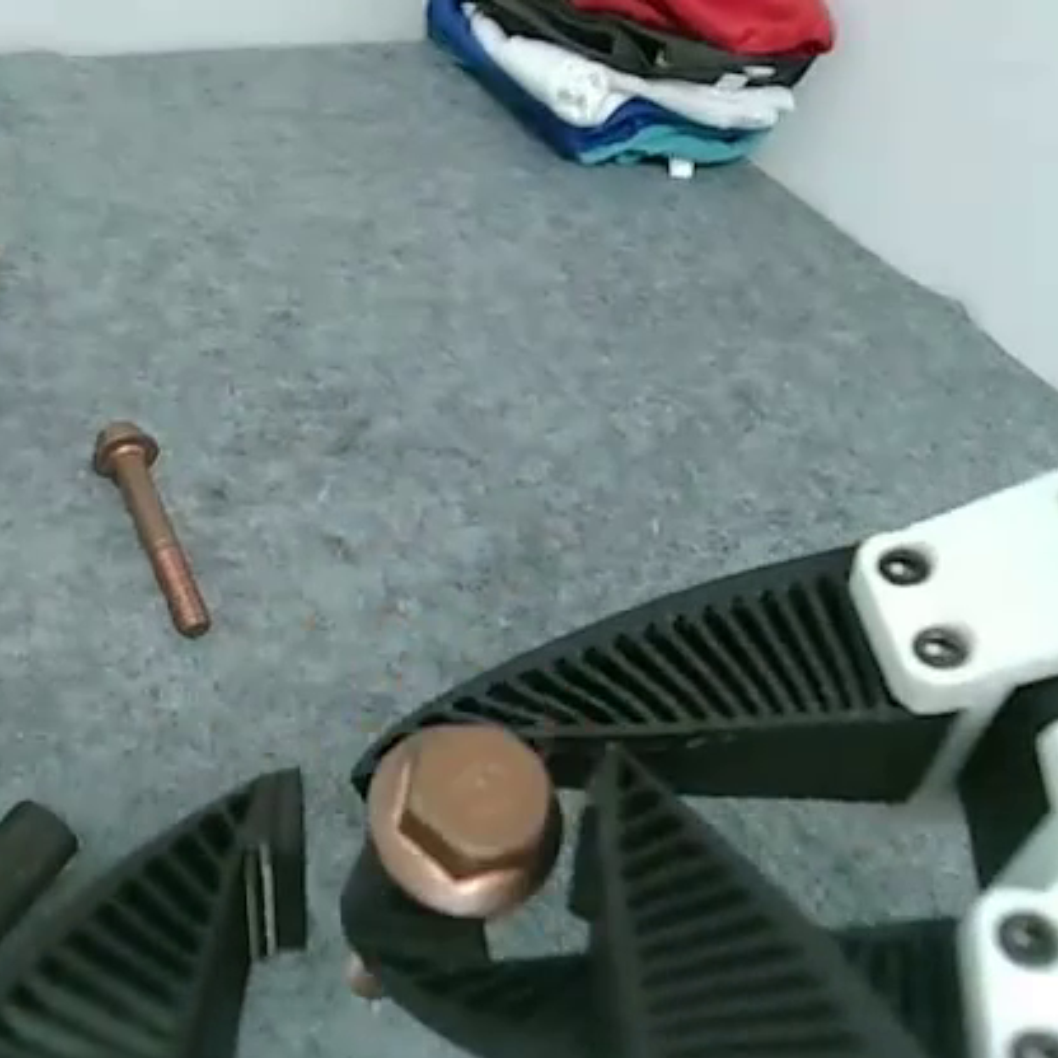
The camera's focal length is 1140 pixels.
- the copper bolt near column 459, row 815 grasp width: 2.1 cm
